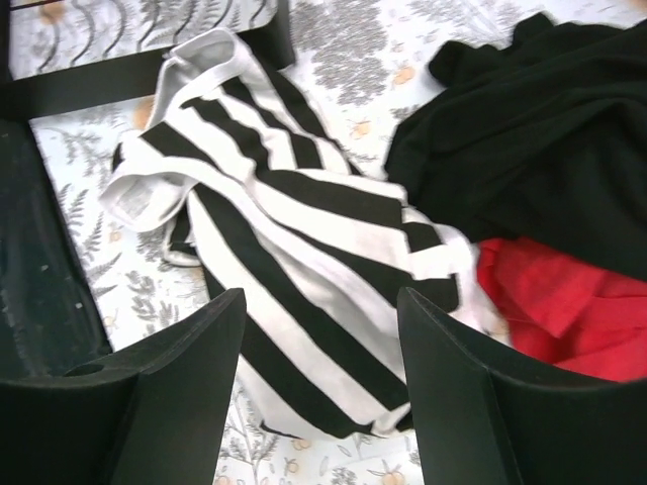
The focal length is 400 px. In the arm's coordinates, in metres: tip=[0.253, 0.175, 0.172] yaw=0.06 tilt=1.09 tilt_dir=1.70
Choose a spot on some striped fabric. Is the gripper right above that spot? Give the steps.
Striped fabric: at (259, 197)
Spot straight below the gripper: (341, 310)
Offset right in the picture ≈ -0.051 m
Offset up in the picture ≈ 0.070 m
Picture right, in the arm's axes = (cos(yaw), sin(yaw)) = (cos(0.06), sin(0.06)) = (0.998, 0.060)
Picture up, in the arm's axes = (-sin(yaw), cos(yaw)) = (-0.060, 0.998)
Move = offset right * picture right + offset up * picture up = -0.051 * (0.998, 0.060) + 0.070 * (-0.060, 0.998) = (-0.055, 0.067) m
New position = tip + move = (0.253, 0.175) + (-0.055, 0.067) = (0.198, 0.242) m
Distance to move = sqrt((-0.055)^2 + 0.067^2) = 0.087 m
Lined up (within 0.02 m)? 0.087 >= 0.02, so no
